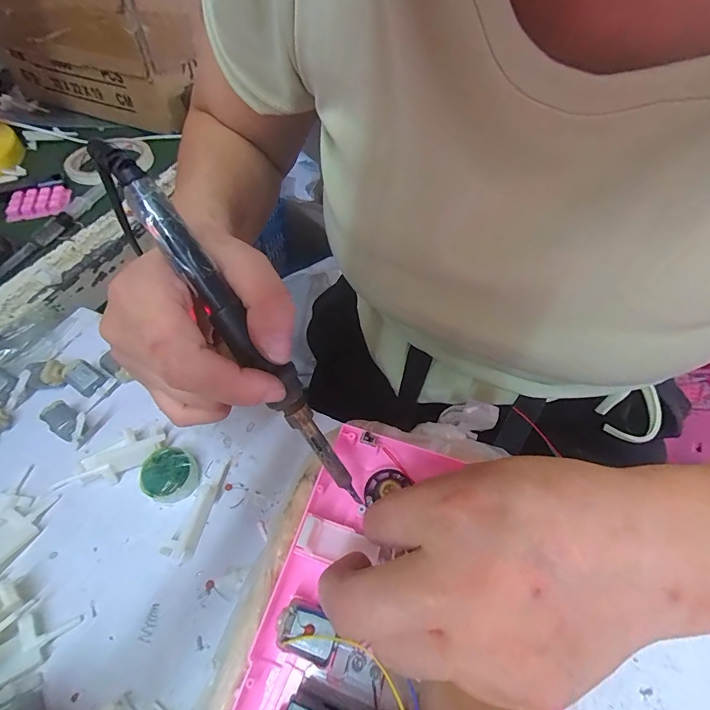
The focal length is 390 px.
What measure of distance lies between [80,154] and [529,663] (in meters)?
0.646

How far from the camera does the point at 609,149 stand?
0.527 ft

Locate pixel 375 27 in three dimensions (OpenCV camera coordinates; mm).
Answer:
(9, -149, 178)

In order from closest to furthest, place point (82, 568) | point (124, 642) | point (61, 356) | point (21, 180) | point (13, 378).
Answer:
point (124, 642) → point (82, 568) → point (13, 378) → point (61, 356) → point (21, 180)

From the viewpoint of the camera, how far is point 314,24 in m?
0.203

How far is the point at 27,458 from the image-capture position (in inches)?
10.48

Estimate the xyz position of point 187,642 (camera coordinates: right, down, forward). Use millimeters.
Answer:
(-90, 154, 209)

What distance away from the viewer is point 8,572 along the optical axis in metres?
0.226

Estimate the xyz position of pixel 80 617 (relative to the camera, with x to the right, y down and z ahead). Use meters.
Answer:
(-0.152, 0.145, 0.215)

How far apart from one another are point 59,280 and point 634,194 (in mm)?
424

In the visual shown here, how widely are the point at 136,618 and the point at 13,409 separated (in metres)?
0.184

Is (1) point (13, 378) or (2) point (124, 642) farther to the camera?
(1) point (13, 378)

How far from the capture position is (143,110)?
0.495m

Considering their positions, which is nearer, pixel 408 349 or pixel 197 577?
pixel 197 577

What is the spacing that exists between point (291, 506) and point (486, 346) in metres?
0.150

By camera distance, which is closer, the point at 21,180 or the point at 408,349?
the point at 408,349

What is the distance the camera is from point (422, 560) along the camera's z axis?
0.440 feet

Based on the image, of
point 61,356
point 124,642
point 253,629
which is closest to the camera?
point 253,629

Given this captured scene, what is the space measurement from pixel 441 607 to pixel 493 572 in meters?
0.020

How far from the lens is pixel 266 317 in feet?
0.556

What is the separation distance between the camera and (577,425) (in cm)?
33.8

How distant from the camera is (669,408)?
1.113 feet

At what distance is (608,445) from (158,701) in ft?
1.191
